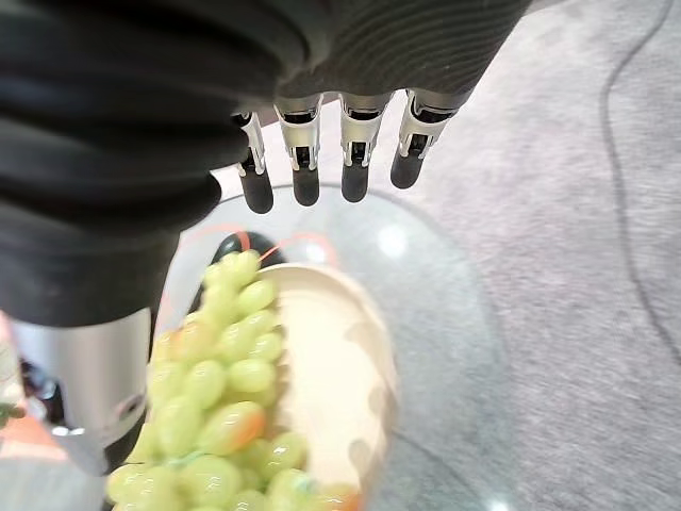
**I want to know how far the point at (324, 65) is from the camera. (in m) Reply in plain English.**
The camera is 0.09m from the point at (324, 65).

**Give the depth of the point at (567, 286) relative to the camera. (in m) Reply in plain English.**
0.54m, roughly.

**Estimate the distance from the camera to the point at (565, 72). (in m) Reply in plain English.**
The depth is 0.74m.

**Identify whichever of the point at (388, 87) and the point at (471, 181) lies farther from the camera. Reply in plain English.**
The point at (471, 181) is further away.

